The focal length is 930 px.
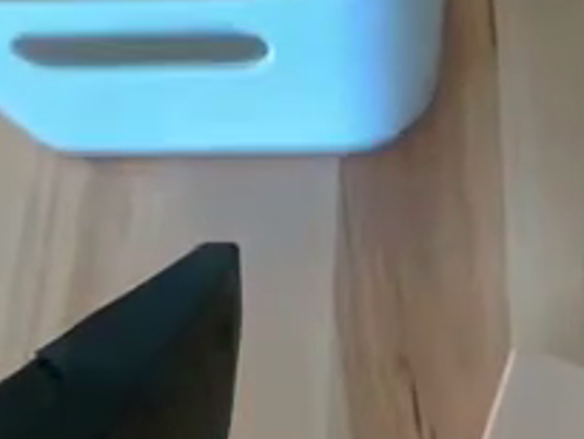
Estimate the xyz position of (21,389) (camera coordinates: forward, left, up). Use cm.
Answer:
(7.2, 2.0, -1.2)

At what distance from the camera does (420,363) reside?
228mm

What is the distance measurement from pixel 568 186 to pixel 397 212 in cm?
4.5

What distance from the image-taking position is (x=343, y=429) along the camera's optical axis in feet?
0.740

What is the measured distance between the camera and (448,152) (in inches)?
9.74

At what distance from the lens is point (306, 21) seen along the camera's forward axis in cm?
18.8

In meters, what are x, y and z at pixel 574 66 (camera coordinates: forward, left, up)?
(0.250, -0.079, 0.043)

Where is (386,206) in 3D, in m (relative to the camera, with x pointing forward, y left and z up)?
(0.245, -0.025, 0.004)

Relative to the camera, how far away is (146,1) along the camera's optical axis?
184 mm

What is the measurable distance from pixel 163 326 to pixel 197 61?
138mm

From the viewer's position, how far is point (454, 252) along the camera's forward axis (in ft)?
0.776

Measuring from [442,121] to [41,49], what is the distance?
0.107 meters

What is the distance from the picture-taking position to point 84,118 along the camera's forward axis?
0.243m

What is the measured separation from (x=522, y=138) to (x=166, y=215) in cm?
9.9

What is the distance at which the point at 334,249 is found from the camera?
243 mm

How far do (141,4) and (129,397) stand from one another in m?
0.129

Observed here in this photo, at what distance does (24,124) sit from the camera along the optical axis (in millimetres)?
249

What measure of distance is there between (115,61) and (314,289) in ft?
0.250
